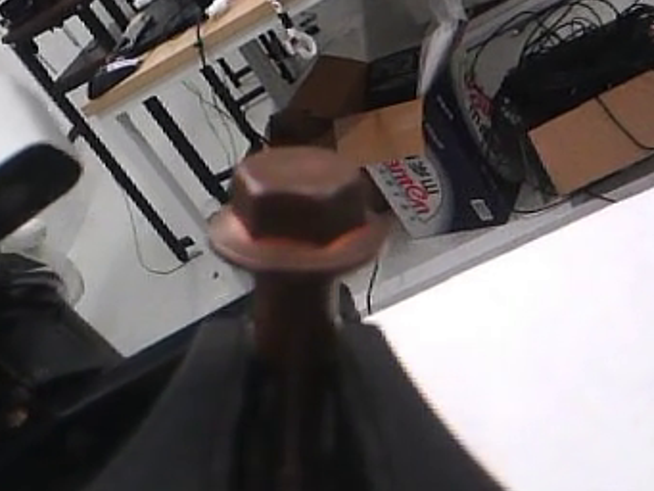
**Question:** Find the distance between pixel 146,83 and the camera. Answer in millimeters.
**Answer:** approx. 1820 millimeters

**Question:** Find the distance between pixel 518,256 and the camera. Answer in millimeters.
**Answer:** approx. 717 millimeters

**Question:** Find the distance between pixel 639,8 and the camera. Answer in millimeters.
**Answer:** approx. 2138 millimeters

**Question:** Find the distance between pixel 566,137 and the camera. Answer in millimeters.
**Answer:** approx. 1971 millimeters

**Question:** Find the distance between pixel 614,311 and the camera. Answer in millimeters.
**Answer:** approx. 619 millimeters

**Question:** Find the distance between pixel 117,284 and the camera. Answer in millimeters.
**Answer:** approx. 2982 millimeters

